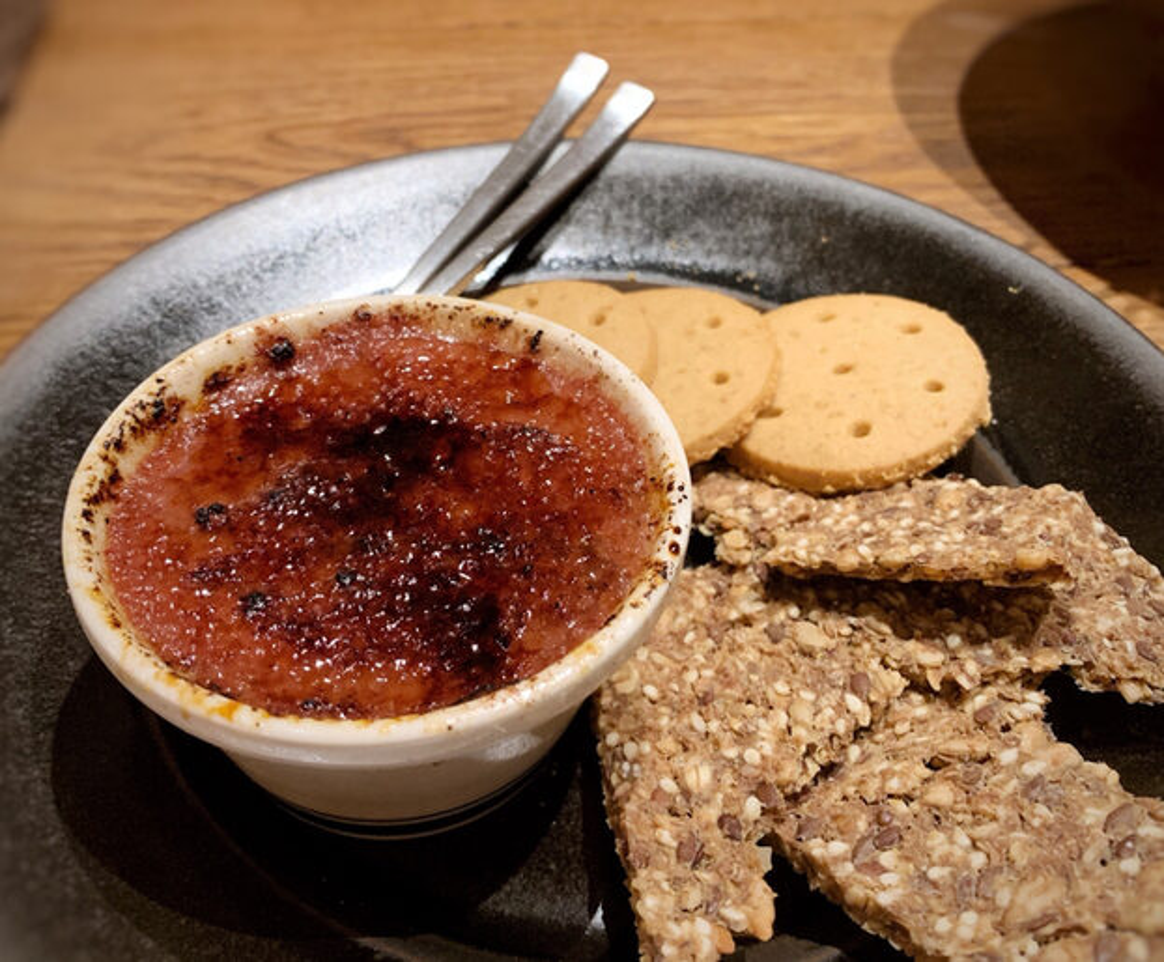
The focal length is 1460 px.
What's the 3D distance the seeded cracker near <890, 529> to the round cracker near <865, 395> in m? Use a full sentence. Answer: A string stretched from the seeded cracker near <890, 529> to the round cracker near <865, 395> would measure 0.03 m.
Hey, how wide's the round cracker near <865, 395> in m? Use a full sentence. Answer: The breadth of the round cracker near <865, 395> is about 0.05 m.
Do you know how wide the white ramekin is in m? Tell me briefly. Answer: The breadth of the white ramekin is about 0.08 m.
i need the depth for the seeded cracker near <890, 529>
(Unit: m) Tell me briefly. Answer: The seeded cracker near <890, 529> sits 0.23 m from the camera.
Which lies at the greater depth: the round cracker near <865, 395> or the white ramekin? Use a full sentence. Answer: When the round cracker near <865, 395> and the white ramekin are compared by camera distance, the farther is the round cracker.
